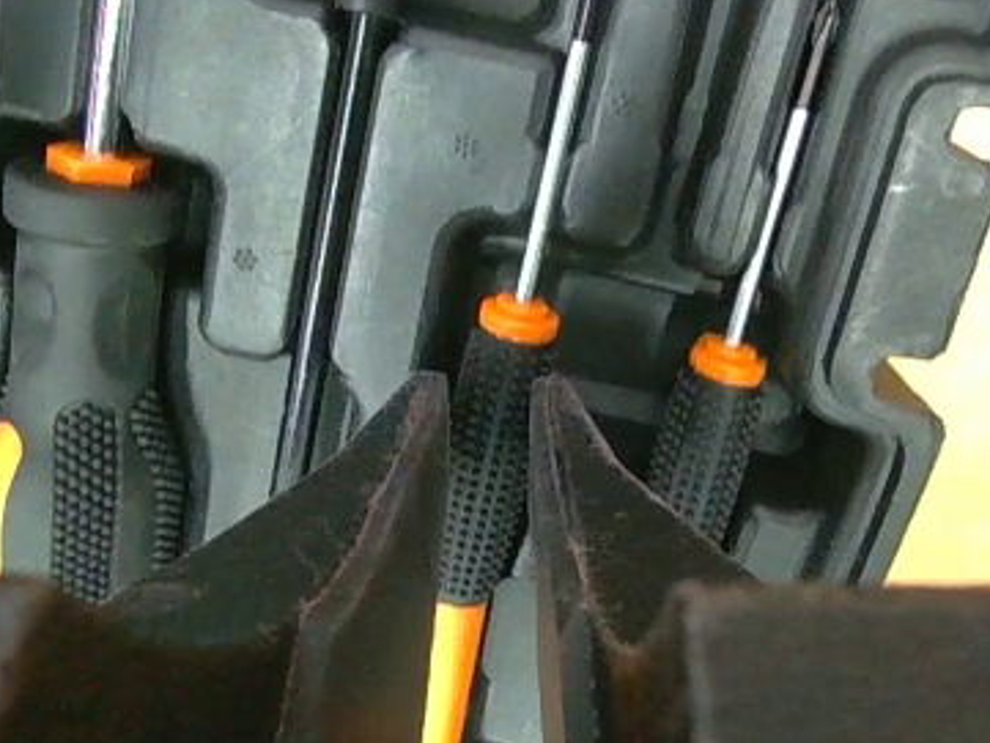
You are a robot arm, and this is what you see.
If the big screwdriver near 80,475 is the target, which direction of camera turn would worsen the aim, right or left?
Right

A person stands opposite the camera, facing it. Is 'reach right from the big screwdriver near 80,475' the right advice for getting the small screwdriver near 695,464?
No

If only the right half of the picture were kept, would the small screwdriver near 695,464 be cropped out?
No

